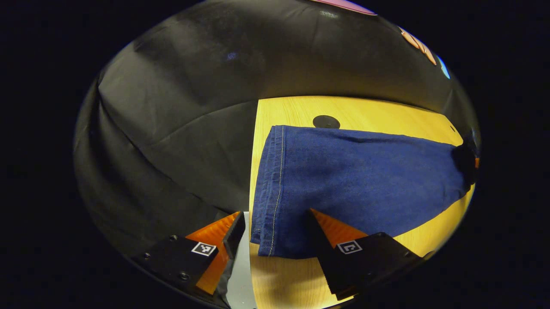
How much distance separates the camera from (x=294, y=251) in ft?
0.33

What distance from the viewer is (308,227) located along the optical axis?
11.5cm

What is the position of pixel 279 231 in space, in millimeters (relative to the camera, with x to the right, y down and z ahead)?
(5, 82, 114)

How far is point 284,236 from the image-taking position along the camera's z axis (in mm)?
111

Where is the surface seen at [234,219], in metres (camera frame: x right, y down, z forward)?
(-0.036, 0.064, 0.107)

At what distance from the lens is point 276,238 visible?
109 mm

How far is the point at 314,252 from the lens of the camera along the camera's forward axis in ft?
0.32

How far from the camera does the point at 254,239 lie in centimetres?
11.5

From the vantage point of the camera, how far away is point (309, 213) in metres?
0.12

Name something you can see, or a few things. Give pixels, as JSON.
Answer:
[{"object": "yellow wooden table", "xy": [386, 111]}, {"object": "hemmed cuffs", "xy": [269, 189]}, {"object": "tabletop", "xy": [327, 121]}]

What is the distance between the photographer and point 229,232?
0.283 ft
